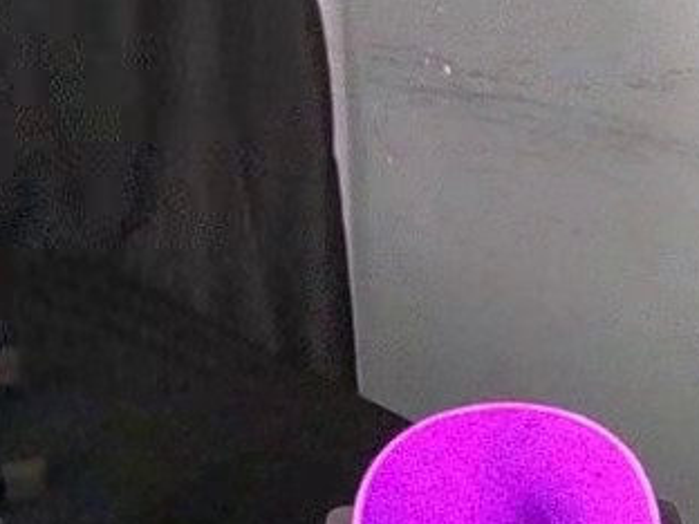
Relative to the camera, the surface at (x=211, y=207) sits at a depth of 100 centimeters.
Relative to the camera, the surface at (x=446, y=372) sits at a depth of 102 centimeters.
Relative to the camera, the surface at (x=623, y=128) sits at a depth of 75 centimeters.
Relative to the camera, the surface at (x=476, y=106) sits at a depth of 86 centimeters.
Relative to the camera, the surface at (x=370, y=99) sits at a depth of 97 centimeters.
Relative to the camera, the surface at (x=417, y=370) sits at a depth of 106 centimeters.
